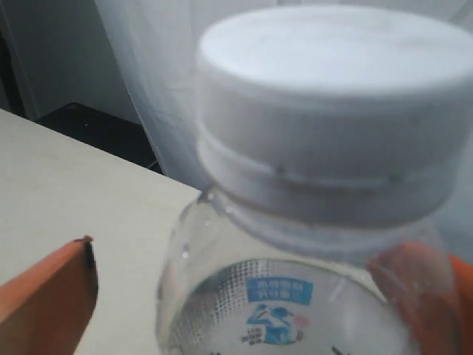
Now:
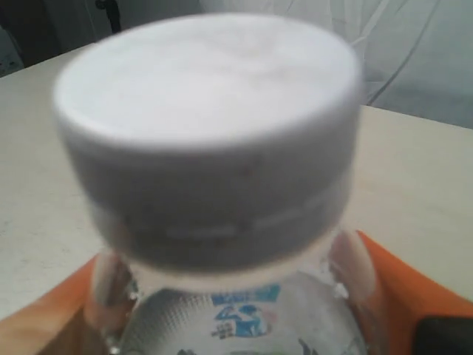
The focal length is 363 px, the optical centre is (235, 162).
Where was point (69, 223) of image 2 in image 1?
out of view
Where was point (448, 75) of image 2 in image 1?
[468, 205]
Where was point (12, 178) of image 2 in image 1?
out of view
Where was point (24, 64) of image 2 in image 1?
out of view
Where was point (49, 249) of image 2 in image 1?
out of view
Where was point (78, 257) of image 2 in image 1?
out of view
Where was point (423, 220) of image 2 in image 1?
out of view
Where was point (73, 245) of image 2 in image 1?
out of view
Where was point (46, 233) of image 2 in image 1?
out of view
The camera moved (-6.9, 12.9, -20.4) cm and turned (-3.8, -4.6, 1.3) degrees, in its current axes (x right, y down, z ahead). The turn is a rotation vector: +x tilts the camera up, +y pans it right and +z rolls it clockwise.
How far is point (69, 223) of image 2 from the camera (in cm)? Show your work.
Same point in image 1: out of view, so can't triangulate
Depth ≈ 36.8 cm
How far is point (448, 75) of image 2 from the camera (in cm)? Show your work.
Same point in image 1: (468, 205)
Lens distortion: small
Without the rotation = (468, 205) rotated by (3.8, 4.6, -1.3) degrees = (511, 177)
Disparity in y = 177 − 75 = 102 px
Pixels from centre = 177 − 162 = 15 px
Depth = (focal length × move down − pixels from centre × move ahead) ÷ disparity = (363 × 12.9 − 15 × (-20.4)) ÷ 102 = (4682.7 − (-306)) ÷ 102 = 4988.7 ÷ 102 = 48.9 cm
